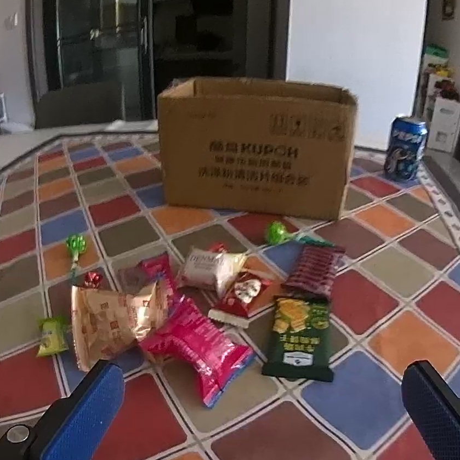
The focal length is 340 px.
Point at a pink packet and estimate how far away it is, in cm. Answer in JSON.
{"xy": [189, 338], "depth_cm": 22.3}
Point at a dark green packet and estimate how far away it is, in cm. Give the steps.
Position in the image: (299, 333)
Edge pixels: (271, 336), (328, 340)
Span in the image = sqrt((328 - 271)^2 + (340 - 336)^2) = 57 px
True span ≈ 4.4 cm
Depth = focal length * true span / span in the image = 340 * 4.4 / 57 = 26.2 cm
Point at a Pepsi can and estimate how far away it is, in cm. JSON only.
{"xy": [409, 132], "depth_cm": 49.2}
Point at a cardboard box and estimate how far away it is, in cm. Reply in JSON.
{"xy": [241, 145], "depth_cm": 37.0}
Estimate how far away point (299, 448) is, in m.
0.192
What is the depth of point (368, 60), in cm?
125.9
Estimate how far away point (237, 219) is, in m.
0.418
